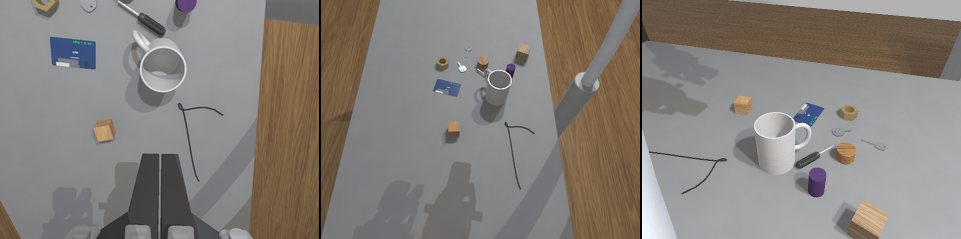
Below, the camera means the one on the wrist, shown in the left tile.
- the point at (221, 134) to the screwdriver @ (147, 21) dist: 29 centimeters
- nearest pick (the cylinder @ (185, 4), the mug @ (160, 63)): The cylinder
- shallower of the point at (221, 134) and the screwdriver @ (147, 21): The screwdriver @ (147, 21)
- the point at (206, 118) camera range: 53 centimeters
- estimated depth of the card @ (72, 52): 46 centimeters
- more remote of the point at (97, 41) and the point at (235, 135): The point at (235, 135)
